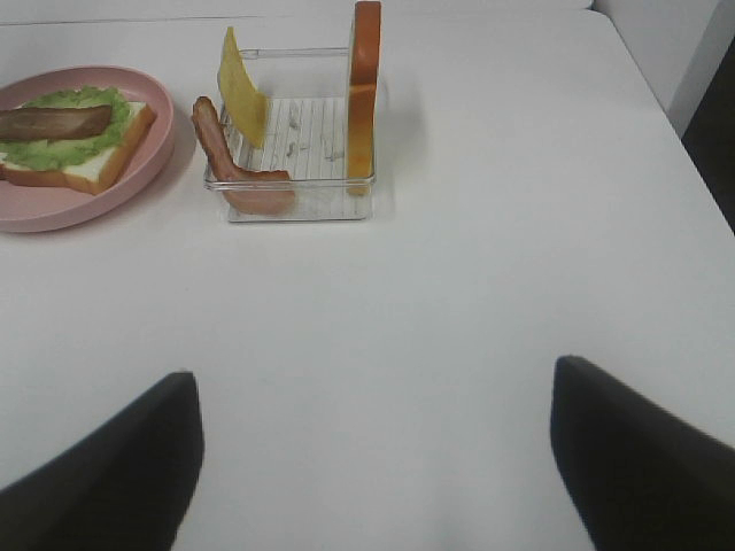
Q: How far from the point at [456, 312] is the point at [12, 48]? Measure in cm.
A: 59.2
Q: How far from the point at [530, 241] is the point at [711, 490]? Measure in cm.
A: 39.5
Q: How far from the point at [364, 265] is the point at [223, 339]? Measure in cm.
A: 11.8
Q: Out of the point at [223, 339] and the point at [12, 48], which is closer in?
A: point at [223, 339]
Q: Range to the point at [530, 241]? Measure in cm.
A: 45.5
